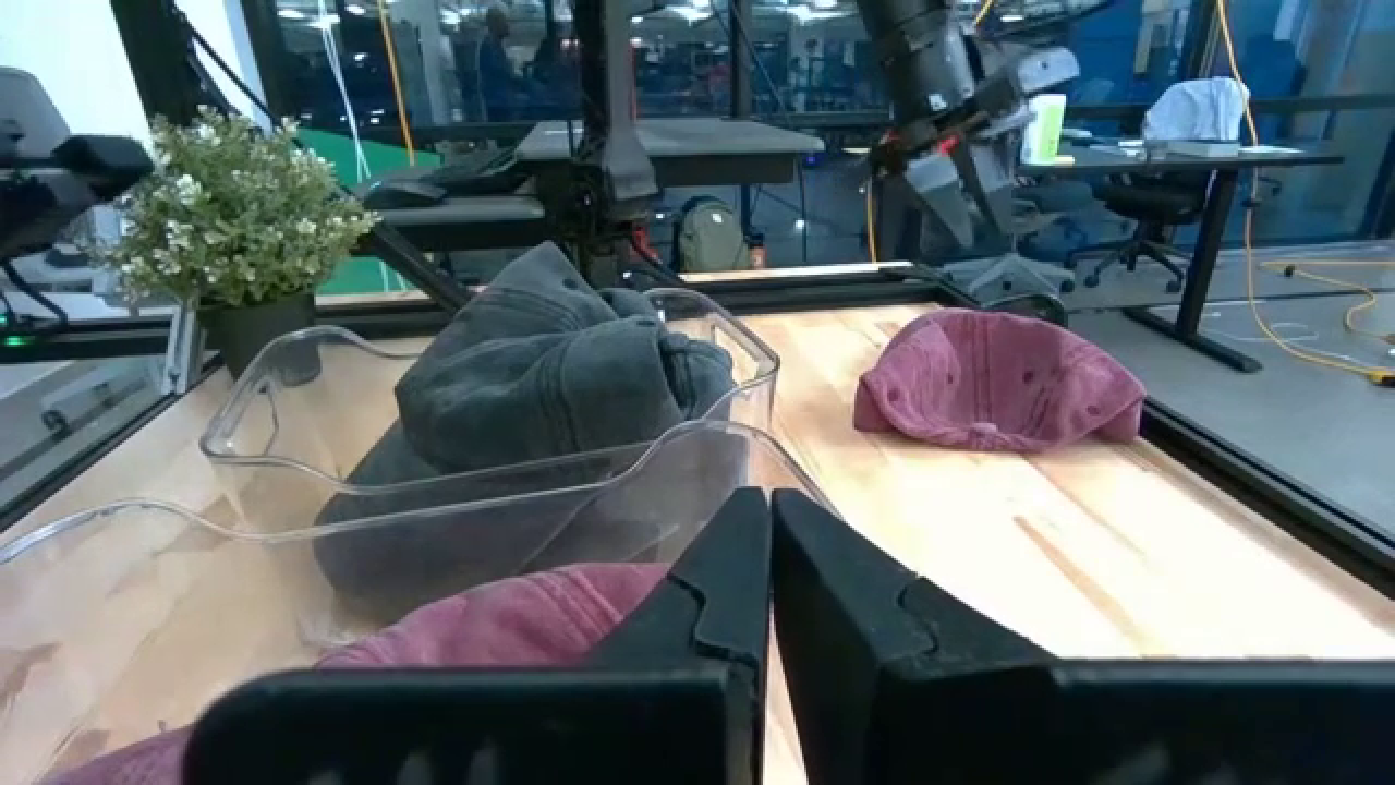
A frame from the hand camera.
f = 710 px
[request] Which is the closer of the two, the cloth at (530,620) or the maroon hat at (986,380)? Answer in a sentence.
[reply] Looking at the cloth at (530,620) and the maroon hat at (986,380), the camera sits closer to the cloth.
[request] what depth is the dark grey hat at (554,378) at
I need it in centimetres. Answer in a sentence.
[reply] Measured from the camera, the dark grey hat at (554,378) is 32cm away.
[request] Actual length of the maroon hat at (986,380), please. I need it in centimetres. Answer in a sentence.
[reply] The estimate for the length of the maroon hat at (986,380) is 18cm.
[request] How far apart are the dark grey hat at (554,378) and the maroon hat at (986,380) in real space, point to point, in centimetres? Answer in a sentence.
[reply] The straight-line distance between the dark grey hat at (554,378) and the maroon hat at (986,380) is 34cm.
